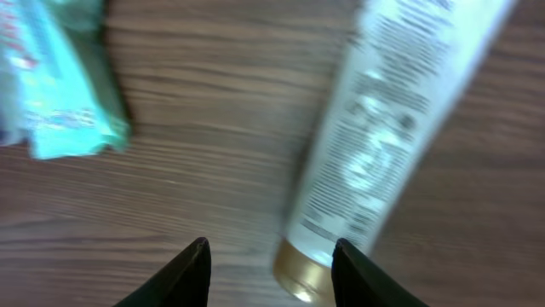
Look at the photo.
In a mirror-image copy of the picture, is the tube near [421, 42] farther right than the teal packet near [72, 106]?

no

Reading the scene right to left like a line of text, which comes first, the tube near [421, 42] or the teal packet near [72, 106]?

the tube

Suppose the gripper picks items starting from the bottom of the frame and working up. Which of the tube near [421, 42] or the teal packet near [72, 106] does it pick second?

the tube

